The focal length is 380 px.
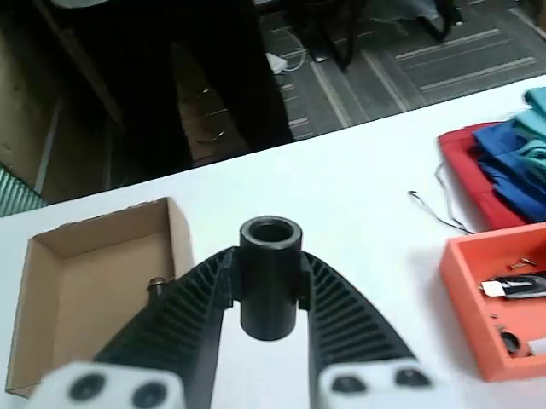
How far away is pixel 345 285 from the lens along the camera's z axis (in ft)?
0.381

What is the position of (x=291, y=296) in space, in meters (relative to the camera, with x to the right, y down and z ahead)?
(0.004, 0.033, 0.137)

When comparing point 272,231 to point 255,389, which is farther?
point 255,389

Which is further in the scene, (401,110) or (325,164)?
(401,110)

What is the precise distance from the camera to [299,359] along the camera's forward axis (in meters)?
0.322

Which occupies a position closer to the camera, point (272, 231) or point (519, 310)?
point (272, 231)

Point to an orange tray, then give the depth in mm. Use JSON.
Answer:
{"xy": [478, 333], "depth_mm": 285}

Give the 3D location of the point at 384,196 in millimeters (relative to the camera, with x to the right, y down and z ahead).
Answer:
(108, -9, 402)

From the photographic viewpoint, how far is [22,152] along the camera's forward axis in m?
1.108

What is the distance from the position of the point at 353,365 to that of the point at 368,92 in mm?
1459

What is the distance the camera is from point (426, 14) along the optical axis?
1619mm

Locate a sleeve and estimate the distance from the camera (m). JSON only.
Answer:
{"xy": [270, 294], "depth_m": 0.133}

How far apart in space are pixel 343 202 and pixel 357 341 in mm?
320

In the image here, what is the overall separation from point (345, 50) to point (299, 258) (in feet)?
5.320

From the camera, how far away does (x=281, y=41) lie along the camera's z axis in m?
1.718

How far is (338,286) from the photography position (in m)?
0.117

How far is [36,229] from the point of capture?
45.9 cm

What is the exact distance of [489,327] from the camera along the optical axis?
266 mm

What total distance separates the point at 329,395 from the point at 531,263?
1.077 ft
